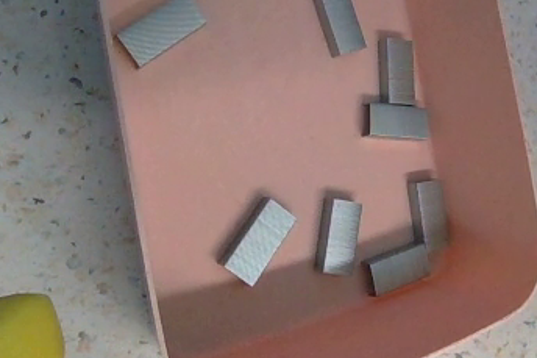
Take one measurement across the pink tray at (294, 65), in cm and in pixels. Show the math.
Physical size ≈ 13.0 cm
Edge pixels: (116, 97), (502, 28)
Size in the image = √((502 − 116)² + (97 − 28)²) = 392 px
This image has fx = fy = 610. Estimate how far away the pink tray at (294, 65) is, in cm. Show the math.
Distance = focal length × physical size / size in the image = 610 × 13.0 / 392 = 20.2 cm
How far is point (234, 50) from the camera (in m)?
0.20
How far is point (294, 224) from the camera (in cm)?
20.8
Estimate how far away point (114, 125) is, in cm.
18.6
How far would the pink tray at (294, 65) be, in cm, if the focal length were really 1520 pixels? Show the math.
Distance = focal length × physical size / size in the image = 1520 × 13.0 / 392 = 50.4 cm
